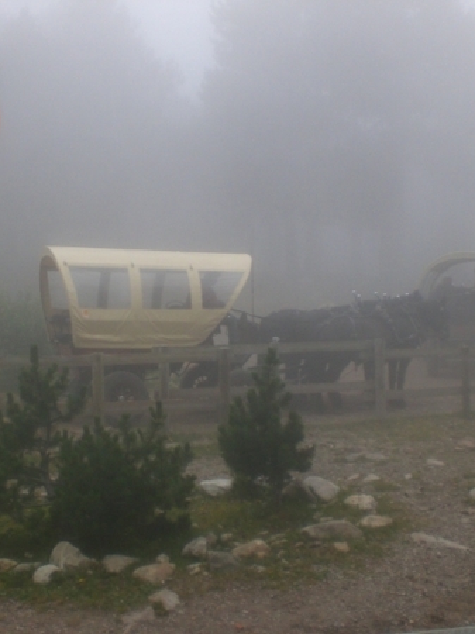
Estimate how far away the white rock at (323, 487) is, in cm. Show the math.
Opposite edges: (302, 480), (337, 496)
Actual span ≈ 33.3 cm
Apparent span = √((337 - 302)² + (496 - 480)²) = 38 px
Focal length ≈ 820 px
Depth = focal length × actual span / apparent span = 820 × 33.3 / 38 = 718.6 cm
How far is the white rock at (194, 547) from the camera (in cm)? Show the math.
Opposite edges: (181, 551), (207, 550)
Actual span ≈ 18.4 cm
Apparent span = √((207 - 181)² + (551 - 550)²) = 26 px
Depth = focal length × actual span / apparent span = 820 × 18.4 / 26 = 580.3 cm
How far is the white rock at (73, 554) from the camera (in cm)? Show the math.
Opposite edges: (54, 546), (91, 565)
Actual span ≈ 28.4 cm
Apparent span = √((91 - 54)² + (565 - 546)²) = 42 px
Depth = focal length × actual span / apparent span = 820 × 28.4 / 42 = 554.5 cm
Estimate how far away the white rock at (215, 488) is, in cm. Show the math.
Opposite edges: (198, 487), (232, 481)
Actual span ≈ 32.6 cm
Apparent span = √((232 - 198)² + (487 - 481)²) = 35 px
Depth = focal length × actual span / apparent span = 820 × 32.6 / 35 = 763.8 cm
